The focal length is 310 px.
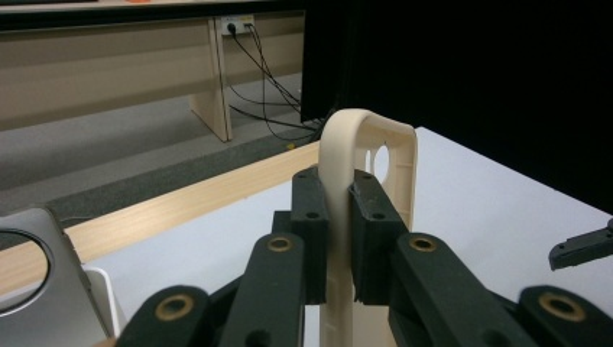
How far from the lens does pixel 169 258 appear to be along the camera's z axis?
35.7 centimetres

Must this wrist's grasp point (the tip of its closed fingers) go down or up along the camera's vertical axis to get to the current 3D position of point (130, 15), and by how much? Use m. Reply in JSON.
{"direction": "up", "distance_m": 0.479}

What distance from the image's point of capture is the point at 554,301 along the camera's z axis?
0.185ft

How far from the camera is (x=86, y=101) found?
1354mm

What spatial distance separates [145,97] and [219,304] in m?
1.653

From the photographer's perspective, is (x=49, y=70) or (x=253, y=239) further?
(x=49, y=70)

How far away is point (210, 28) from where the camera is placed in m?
1.455

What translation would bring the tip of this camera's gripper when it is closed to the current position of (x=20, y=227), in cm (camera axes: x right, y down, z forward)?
(-19.6, 2.8, 9.0)

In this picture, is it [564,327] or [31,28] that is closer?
[564,327]

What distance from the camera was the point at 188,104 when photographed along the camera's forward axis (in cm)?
223.9

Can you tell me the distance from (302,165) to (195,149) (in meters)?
1.373

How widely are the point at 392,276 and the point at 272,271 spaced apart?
0.032 meters

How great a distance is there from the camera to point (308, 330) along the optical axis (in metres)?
0.294

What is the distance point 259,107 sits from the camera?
7.291 ft

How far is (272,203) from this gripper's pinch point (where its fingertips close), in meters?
0.332

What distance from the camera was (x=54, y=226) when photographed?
8.29 inches

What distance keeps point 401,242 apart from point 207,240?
345 millimetres

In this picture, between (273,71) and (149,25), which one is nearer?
(149,25)

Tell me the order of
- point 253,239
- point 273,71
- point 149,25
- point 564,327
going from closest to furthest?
point 564,327
point 253,239
point 149,25
point 273,71

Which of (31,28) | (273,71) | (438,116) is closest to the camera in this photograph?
(31,28)

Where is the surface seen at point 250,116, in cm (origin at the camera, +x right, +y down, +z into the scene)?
(-37.3, -38.8, 211.1)

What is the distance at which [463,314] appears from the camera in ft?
0.167

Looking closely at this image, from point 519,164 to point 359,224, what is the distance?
1094mm

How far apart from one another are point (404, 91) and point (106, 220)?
3.757ft

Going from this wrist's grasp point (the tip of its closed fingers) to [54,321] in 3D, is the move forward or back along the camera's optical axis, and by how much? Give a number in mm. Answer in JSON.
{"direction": "forward", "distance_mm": 98}

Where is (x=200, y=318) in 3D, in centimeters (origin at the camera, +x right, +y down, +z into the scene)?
(-1.8, 2.5, 5.4)

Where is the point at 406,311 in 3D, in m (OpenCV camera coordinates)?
(0.023, 0.031, 0.070)
